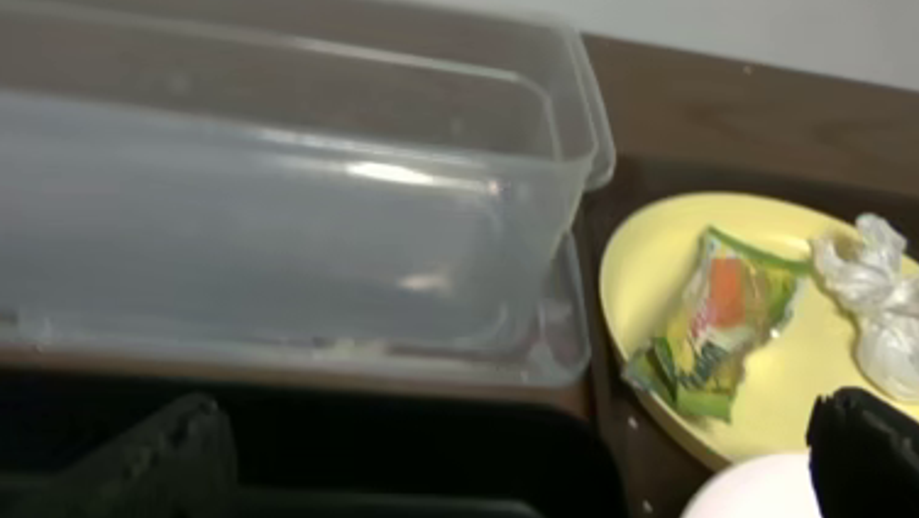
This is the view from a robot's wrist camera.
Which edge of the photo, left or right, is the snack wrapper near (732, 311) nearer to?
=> right
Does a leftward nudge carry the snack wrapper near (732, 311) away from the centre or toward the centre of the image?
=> toward the centre
